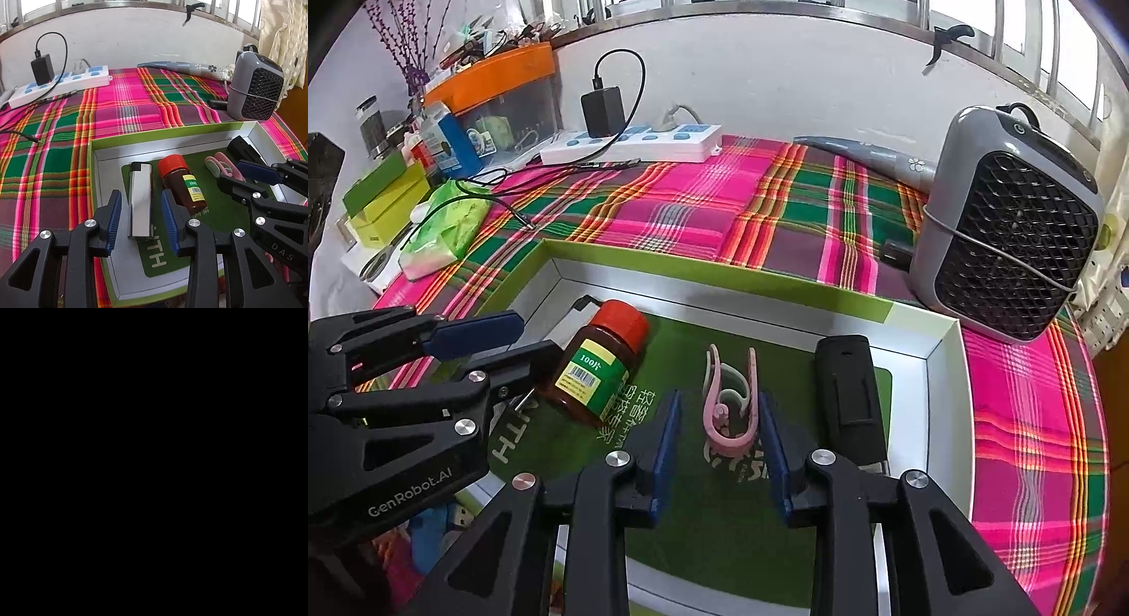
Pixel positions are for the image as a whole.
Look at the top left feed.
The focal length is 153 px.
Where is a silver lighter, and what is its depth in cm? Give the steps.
Location: (141, 198)
Edges: (128, 200), (152, 200)
Size in pixels = 152 - 128 = 24 px
Physical size ≈ 2.2 cm
Distance from the camera = focal length · physical size / size in pixels = 153 · 2.2 / 24 = 14.0 cm
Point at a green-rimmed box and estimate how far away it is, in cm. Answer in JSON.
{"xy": [91, 174], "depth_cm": 12.2}
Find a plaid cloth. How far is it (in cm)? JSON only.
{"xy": [46, 159], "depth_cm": 16.9}
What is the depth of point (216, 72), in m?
0.326
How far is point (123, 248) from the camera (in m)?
0.113
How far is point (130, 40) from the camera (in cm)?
40.7
